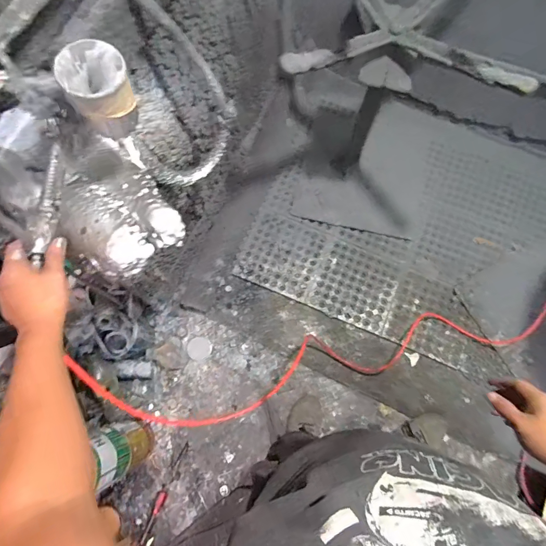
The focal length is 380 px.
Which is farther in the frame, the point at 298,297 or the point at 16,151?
the point at 298,297

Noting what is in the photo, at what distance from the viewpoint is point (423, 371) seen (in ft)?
4.51

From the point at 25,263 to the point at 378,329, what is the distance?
1.18 meters

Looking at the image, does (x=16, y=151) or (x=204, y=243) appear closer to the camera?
(x=16, y=151)

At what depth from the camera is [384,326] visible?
55.57 inches

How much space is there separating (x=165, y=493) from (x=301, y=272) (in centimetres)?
90.6

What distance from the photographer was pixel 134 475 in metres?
1.29

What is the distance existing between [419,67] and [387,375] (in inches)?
48.97

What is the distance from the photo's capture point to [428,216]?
159.1 centimetres

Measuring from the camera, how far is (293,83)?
1.58 m

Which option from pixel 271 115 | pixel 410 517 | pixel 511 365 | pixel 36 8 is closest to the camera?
pixel 410 517

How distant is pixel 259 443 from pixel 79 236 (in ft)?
3.35

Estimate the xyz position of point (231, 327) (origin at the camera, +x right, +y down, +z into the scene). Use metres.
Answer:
(-0.160, 0.207, 1.432)

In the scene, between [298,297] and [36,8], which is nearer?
[36,8]

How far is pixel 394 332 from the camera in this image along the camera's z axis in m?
1.40

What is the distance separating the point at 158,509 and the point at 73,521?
1.14 m

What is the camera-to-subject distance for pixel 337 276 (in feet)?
4.82

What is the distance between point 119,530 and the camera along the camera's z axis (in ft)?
4.03

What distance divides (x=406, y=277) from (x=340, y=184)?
1.496 feet

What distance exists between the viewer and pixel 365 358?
139.1cm

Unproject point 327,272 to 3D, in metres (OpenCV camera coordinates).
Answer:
(0.215, -0.003, 1.467)

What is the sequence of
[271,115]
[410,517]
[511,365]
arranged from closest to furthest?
[410,517], [511,365], [271,115]

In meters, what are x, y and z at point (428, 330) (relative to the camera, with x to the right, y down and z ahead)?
(0.580, 0.216, 1.397)
